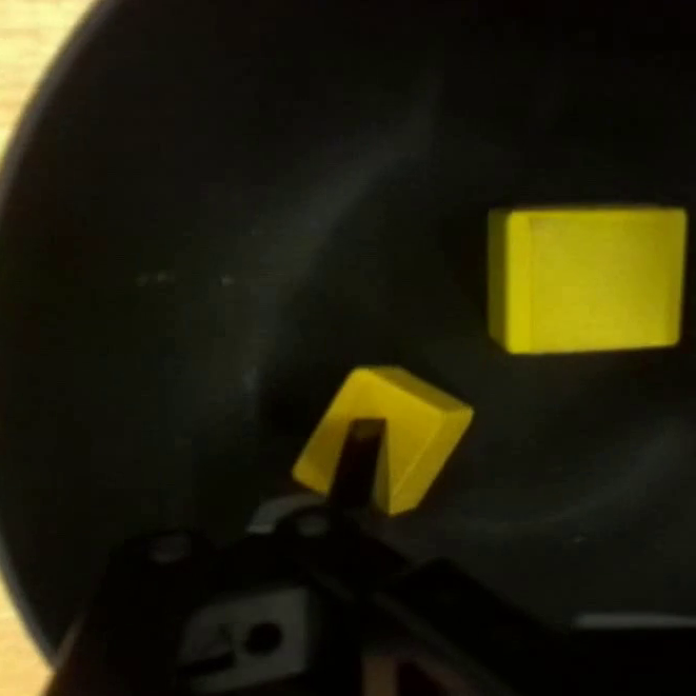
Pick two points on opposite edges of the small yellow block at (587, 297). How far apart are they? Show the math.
True size ≈ 2.8 cm
Edge pixels: (586, 207), (588, 349)
Size in the image = √((588 − 586)² + (349 − 207)²) = 142 px
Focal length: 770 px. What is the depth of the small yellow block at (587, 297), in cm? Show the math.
Distance = focal length × true size ÷ size in the image = 770 × 2.8 ÷ 142 = 15.2 cm
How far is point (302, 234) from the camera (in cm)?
15.7
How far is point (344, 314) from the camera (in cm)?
16.5
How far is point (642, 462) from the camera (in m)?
0.182
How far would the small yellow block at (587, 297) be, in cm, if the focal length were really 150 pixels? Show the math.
Distance = focal length × true size ÷ size in the image = 150 × 2.8 ÷ 142 = 3.0 cm
